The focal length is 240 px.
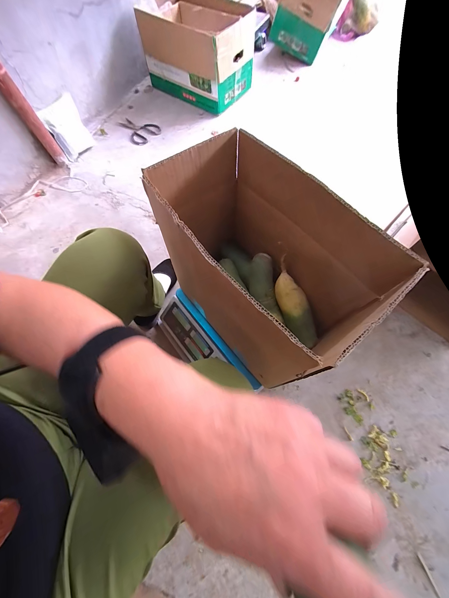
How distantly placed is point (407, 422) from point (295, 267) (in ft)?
1.812

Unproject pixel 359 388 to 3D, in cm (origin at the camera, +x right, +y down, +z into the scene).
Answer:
(37.9, 25.2, 66.2)

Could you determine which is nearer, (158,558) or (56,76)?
(158,558)

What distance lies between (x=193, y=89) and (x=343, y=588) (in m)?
1.586

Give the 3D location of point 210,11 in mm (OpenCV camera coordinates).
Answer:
(-64, -1322, 1086)

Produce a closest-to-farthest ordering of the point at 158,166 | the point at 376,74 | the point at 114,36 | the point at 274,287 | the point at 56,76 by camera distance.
the point at 158,166, the point at 274,287, the point at 56,76, the point at 114,36, the point at 376,74

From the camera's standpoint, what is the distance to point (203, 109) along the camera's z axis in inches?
48.62

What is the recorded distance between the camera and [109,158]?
110.2cm

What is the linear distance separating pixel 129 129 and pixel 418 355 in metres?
1.552

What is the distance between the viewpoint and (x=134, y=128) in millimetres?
1190

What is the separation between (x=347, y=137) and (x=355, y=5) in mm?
736

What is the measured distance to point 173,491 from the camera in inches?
4.78

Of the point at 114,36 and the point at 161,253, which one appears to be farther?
the point at 114,36

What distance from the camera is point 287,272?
0.493 metres

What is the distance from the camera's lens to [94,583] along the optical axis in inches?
9.16

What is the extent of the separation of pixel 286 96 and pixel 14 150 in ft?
4.613

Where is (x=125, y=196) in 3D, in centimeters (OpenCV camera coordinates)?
(-41.9, -43.5, 99.8)

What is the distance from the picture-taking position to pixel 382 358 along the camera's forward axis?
0.701 m

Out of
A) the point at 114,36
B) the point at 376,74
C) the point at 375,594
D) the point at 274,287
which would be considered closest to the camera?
the point at 375,594

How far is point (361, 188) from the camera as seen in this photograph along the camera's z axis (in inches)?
59.74

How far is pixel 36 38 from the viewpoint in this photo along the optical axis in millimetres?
863

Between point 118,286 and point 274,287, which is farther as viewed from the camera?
point 274,287

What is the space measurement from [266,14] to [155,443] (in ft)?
6.894
